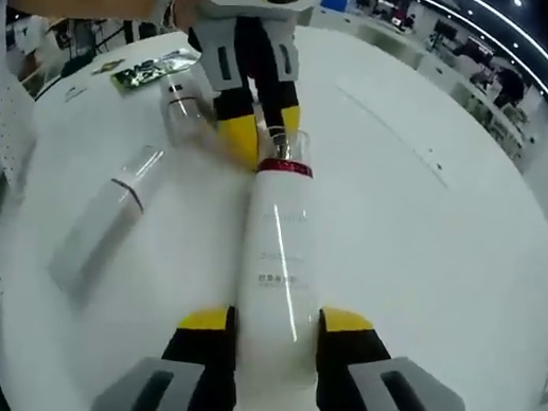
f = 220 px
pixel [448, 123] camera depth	37 centimetres
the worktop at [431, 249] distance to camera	17 centimetres
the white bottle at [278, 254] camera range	11 centimetres
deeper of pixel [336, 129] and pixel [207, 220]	pixel [336, 129]
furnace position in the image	not in view
